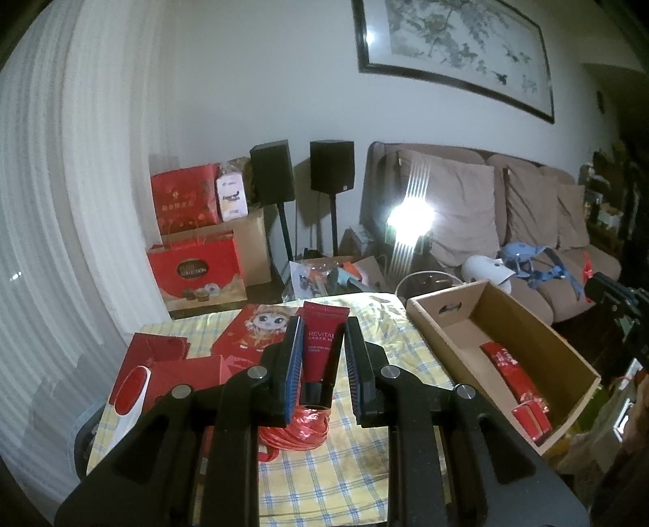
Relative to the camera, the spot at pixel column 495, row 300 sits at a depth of forty-eight centimetres.
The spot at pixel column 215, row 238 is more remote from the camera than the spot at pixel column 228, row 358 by thirty-eight centimetres.
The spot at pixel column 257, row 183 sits eighty-six centimetres from the camera.
